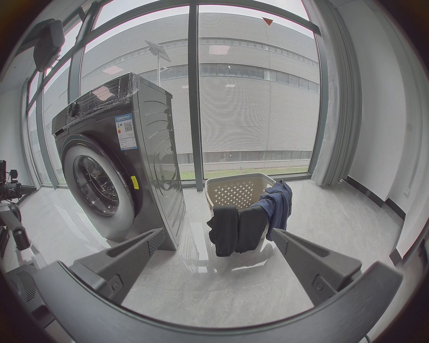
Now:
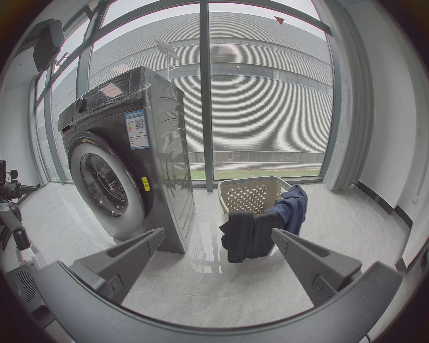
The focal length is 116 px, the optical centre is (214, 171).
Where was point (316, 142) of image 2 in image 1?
[306, 140]
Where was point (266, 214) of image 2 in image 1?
[250, 208]
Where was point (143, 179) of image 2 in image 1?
[132, 177]
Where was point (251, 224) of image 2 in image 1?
[236, 218]
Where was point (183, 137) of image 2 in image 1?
[171, 138]
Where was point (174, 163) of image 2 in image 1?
[162, 164]
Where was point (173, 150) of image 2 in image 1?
[160, 151]
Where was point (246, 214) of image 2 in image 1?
[230, 209]
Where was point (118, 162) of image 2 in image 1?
[108, 162]
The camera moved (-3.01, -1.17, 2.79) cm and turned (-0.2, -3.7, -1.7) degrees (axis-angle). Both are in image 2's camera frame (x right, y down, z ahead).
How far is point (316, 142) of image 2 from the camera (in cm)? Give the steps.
Match in image 1: (306, 140)
Lens distortion: too large to triangulate
Depth by eye ≈ 106.7 cm
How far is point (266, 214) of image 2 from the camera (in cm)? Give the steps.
Match in image 1: (250, 208)
Lens distortion: small
Corrected for the turn = (250, 208) rotated by (0.2, 3.7, 1.7) degrees = (257, 210)
Parallax in x = 257 − 266 = -9 px, too small to triangulate
Depth by eye ≈ 42.5 cm
